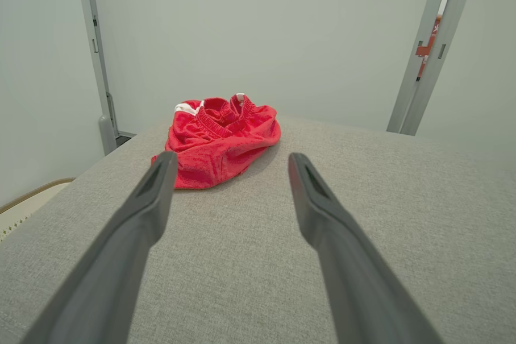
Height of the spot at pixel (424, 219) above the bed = 0.000 meters
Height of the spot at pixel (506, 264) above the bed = 0.000 meters
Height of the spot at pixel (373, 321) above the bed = 0.181 meters
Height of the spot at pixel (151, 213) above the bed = 0.180 meters
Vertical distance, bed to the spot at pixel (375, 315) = 0.182 meters
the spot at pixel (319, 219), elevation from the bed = 0.178 meters
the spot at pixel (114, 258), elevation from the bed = 0.182 meters
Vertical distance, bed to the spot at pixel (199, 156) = 0.046 meters
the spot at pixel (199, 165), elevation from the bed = 0.038 meters
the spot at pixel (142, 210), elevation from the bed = 0.182 meters
